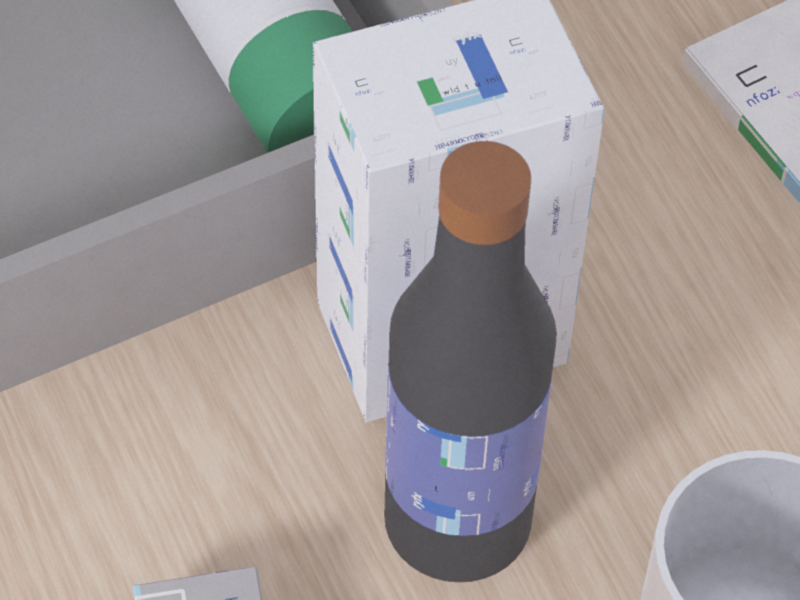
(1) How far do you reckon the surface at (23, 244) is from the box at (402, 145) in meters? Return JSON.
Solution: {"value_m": 0.247}
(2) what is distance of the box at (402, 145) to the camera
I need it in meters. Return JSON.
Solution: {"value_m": 0.866}
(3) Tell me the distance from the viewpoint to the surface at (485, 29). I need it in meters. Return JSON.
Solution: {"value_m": 0.896}
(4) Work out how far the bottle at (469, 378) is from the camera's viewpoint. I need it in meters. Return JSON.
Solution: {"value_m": 0.844}
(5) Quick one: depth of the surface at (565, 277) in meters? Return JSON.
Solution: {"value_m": 0.965}
